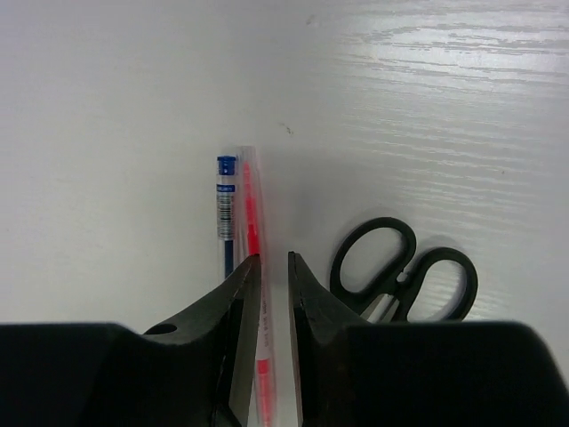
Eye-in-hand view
Identify whether the scissors at x=404, y=293 is left or right of the gripper in the image. Right, as far as I can tell.
Identify whether the blue pen at x=226, y=162 is left or right of the gripper in the image. Left, as far as I can tell.
What is the forward (approach-axis) distance from the jaw tips to the blue pen at x=226, y=162? Measure in inches. It's 1.4 inches.
Need depth of the scissors at x=404, y=293 from the camera. Measure in inches. The camera is 5.9 inches from the scissors at x=404, y=293.
